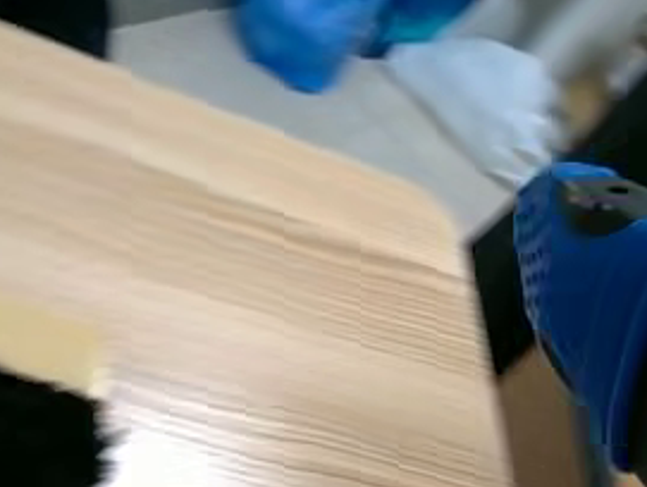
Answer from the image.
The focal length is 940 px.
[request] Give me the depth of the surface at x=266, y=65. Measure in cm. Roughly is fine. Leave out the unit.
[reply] 208
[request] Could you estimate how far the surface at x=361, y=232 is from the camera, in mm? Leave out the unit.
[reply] 580
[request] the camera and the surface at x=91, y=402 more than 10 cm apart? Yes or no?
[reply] Yes.
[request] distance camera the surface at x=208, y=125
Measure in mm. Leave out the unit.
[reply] 569
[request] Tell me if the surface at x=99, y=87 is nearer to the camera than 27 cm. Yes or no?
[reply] No.
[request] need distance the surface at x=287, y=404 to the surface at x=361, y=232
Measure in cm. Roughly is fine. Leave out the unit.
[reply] 15
